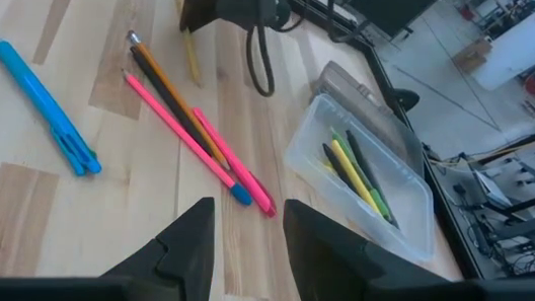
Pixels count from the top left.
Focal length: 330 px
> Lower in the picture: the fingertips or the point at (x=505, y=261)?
the point at (x=505, y=261)
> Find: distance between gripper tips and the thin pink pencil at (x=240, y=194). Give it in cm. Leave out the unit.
20.8
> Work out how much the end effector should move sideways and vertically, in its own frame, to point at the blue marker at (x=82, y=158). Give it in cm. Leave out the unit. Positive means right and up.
[-11.5, -3.4]
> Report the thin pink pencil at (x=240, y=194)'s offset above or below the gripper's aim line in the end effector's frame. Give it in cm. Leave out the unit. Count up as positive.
-9.0
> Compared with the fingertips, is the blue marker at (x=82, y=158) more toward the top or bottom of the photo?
top
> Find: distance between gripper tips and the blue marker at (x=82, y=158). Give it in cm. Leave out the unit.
18.2
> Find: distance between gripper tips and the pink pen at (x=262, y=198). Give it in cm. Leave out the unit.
22.2
